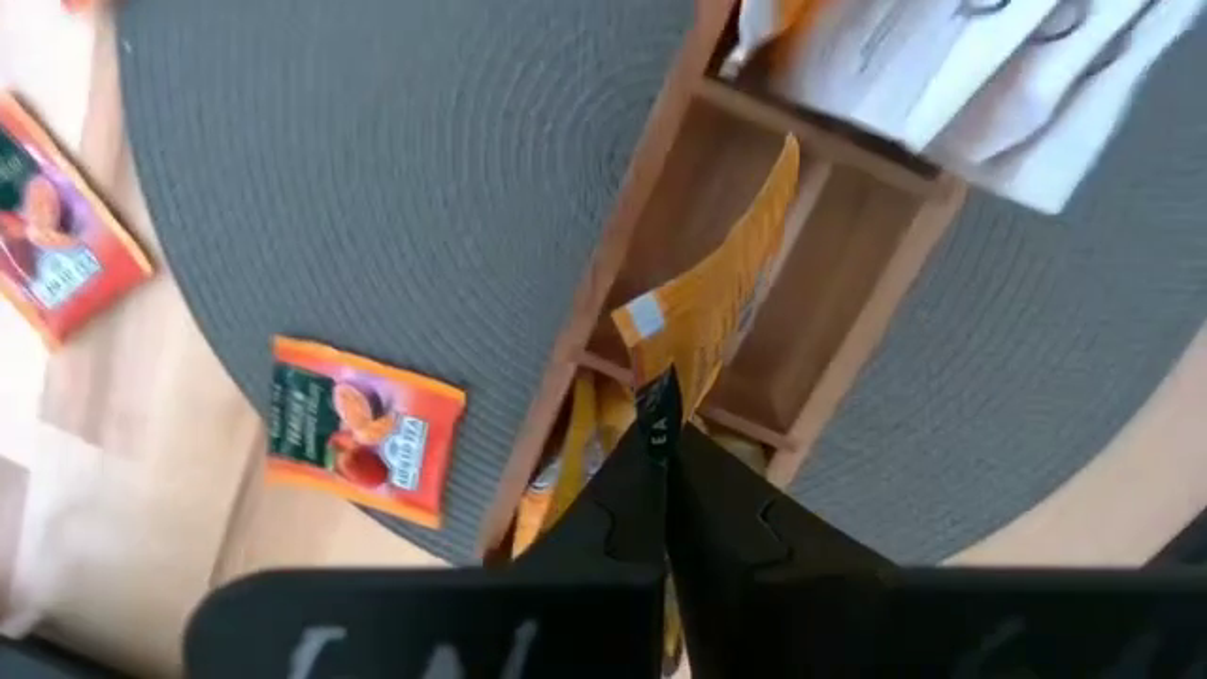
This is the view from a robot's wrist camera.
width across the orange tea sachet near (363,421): 0.074 m
